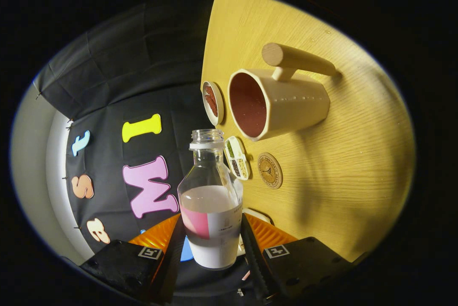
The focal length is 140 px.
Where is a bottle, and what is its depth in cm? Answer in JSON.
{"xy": [210, 198], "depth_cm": 10.4}
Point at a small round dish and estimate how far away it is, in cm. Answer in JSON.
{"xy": [219, 104], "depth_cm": 46.5}
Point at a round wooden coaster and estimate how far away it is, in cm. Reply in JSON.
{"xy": [270, 171], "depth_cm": 31.5}
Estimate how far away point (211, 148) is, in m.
0.112
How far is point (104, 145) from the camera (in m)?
0.812
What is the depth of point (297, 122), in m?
0.127
